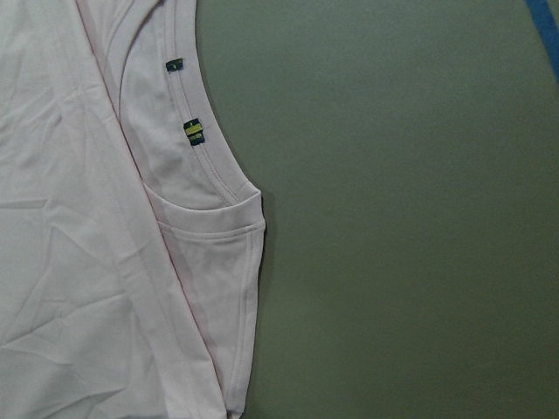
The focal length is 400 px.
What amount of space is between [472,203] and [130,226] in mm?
232

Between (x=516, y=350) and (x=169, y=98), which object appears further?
(x=169, y=98)

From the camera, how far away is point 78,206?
0.310 m

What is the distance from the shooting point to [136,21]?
29.4 centimetres

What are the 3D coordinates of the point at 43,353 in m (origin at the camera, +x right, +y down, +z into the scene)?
(-0.188, 0.116, 0.319)

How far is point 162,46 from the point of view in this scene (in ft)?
0.948

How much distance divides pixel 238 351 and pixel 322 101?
7.00 inches

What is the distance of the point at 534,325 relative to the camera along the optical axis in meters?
0.231

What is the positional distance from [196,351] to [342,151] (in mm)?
171

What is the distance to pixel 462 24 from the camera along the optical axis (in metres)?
0.238

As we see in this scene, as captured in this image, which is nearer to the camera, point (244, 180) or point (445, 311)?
point (445, 311)

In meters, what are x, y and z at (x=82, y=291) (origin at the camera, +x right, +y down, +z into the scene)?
(-0.152, 0.065, 0.311)

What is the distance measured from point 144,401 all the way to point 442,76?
303 mm

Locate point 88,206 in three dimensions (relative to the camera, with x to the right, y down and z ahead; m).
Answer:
(-0.146, -0.001, 0.307)

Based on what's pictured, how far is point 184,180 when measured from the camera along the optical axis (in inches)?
11.34

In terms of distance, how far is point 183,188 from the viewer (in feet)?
0.946

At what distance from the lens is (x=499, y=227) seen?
0.772 ft

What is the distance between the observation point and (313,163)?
0.864 ft

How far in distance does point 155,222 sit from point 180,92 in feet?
0.311

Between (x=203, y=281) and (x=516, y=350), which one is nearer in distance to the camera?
(x=516, y=350)

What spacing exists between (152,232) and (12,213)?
129 millimetres
